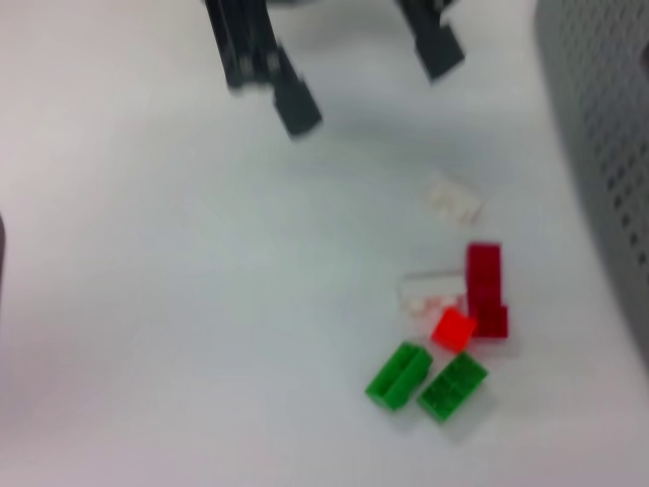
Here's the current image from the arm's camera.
How far does the camera sit from the point at (146, 106)?
Answer:
approximately 0.352 metres
Depth reading at the point at (190, 330)?
Answer:
approximately 0.295 metres
Depth check: which is nearer the camera, the point at (570, 199) or the point at (178, 380)?
Answer:
the point at (178, 380)
